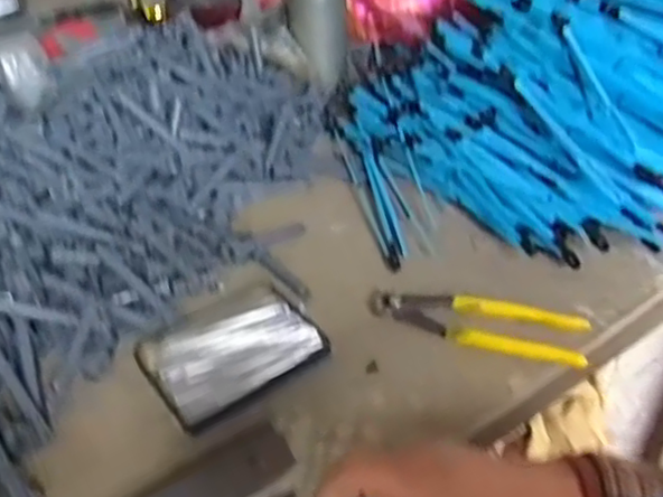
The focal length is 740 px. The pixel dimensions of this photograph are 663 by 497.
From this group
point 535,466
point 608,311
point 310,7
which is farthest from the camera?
point 310,7

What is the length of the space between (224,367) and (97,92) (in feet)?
1.148

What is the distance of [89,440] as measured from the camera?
52.3cm

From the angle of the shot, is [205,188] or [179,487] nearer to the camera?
[179,487]

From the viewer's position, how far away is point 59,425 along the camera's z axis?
0.533m

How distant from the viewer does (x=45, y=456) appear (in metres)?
0.512

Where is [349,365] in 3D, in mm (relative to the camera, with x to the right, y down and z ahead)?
(14, 90, 569)

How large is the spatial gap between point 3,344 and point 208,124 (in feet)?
0.991

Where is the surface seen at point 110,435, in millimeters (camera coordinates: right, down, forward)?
(-157, 133, 527)

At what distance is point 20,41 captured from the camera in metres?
0.847

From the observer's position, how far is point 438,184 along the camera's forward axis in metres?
0.704

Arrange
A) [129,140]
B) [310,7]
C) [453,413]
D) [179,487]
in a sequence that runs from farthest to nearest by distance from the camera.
[310,7] → [129,140] → [453,413] → [179,487]

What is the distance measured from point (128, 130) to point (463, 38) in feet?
1.119

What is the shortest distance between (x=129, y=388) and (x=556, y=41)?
0.481m

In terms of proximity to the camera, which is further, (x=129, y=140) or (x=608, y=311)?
(x=129, y=140)

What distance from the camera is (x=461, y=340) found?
1.881 feet

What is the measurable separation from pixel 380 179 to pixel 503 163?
0.125 m

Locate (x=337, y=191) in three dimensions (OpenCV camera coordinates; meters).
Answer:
(0.006, -0.057, 0.738)

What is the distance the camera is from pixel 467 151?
687 millimetres

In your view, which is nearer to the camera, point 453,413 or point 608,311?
point 453,413

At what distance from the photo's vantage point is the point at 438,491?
1.034 ft

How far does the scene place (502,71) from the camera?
26.25 inches

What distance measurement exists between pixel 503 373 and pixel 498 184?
0.196 meters
